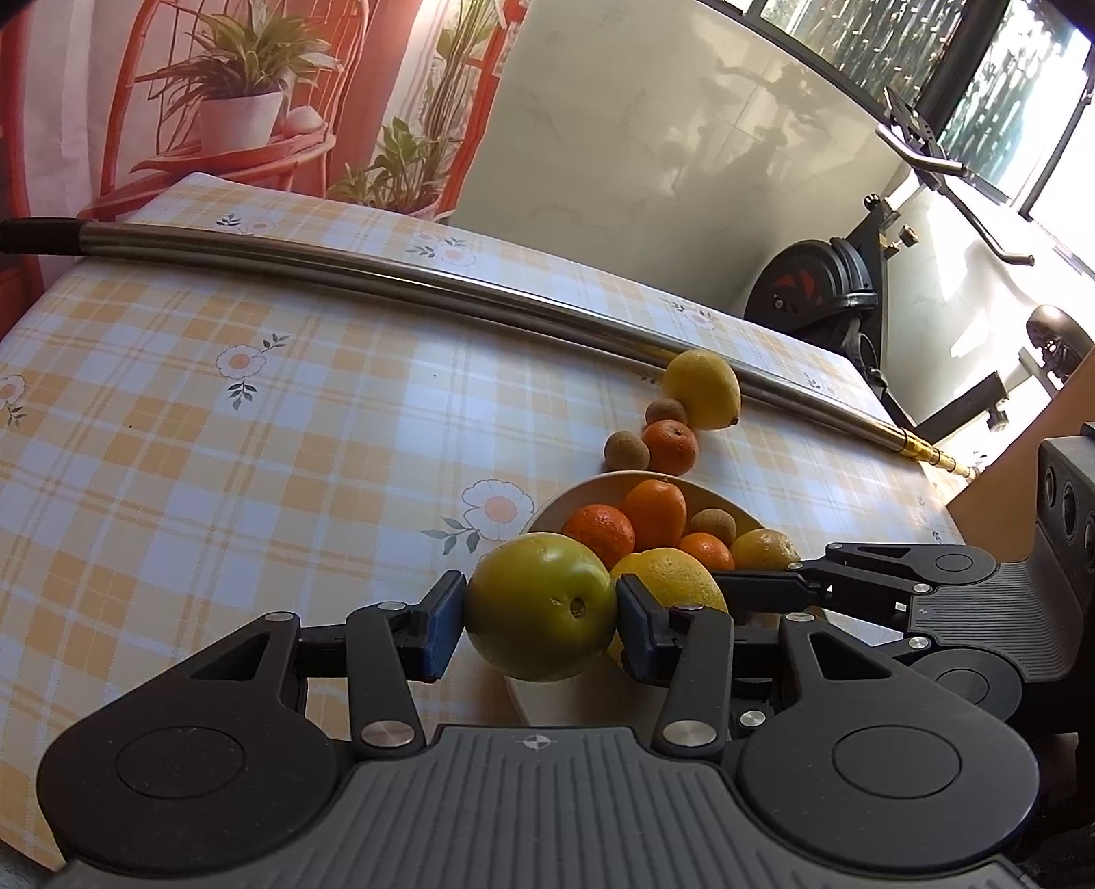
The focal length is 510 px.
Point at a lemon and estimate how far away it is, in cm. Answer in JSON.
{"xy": [701, 381], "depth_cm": 34.6}
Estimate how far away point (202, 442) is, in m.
0.222
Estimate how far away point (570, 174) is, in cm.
127.6
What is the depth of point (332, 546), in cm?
21.8
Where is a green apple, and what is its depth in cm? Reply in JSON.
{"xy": [541, 597], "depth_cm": 12.8}
